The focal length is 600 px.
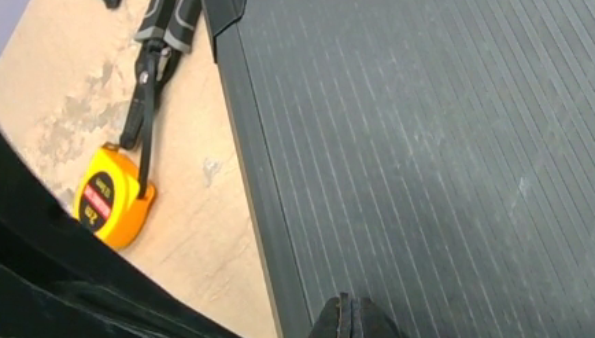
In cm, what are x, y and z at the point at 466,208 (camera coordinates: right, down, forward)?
(4.1, 1.0, 14.2)

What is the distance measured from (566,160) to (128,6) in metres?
0.41

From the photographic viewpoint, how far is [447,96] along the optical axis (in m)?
0.15

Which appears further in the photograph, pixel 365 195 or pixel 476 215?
pixel 365 195

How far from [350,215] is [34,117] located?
1.432 feet

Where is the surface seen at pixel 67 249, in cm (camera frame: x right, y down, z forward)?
(-5.7, 2.0, 15.7)

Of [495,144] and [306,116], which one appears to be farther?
[306,116]

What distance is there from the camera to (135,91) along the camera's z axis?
1.381 ft

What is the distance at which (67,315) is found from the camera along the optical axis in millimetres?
147

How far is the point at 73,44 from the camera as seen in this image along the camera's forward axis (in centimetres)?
51.1

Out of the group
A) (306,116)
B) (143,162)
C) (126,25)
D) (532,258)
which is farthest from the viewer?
(126,25)

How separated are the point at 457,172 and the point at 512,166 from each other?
1.4 cm

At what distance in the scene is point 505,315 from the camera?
13.1 cm

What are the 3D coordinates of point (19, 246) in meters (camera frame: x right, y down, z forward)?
(-0.065, 0.018, 0.148)

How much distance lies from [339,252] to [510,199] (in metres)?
0.05

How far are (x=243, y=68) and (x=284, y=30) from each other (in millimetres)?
20

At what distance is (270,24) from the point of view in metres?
0.20

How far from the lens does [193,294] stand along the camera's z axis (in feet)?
1.16

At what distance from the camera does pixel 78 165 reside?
0.46 meters

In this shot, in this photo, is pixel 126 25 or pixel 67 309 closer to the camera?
pixel 67 309

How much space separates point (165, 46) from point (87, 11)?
13.8 cm

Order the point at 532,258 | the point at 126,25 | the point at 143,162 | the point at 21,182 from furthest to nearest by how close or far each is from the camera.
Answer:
the point at 126,25 → the point at 143,162 → the point at 21,182 → the point at 532,258

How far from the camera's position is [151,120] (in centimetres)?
40.1
